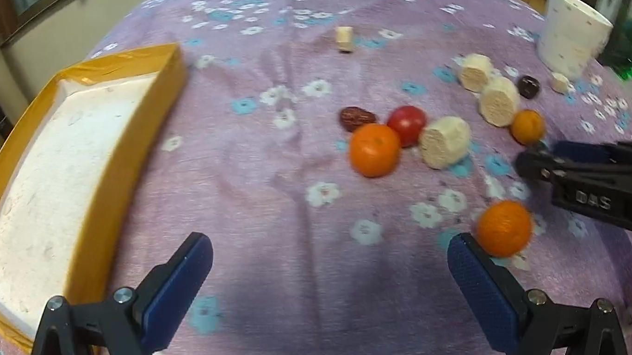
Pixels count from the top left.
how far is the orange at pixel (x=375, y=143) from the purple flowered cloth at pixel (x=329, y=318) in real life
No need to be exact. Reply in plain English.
roughly 107 millimetres

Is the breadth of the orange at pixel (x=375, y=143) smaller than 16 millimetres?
No.

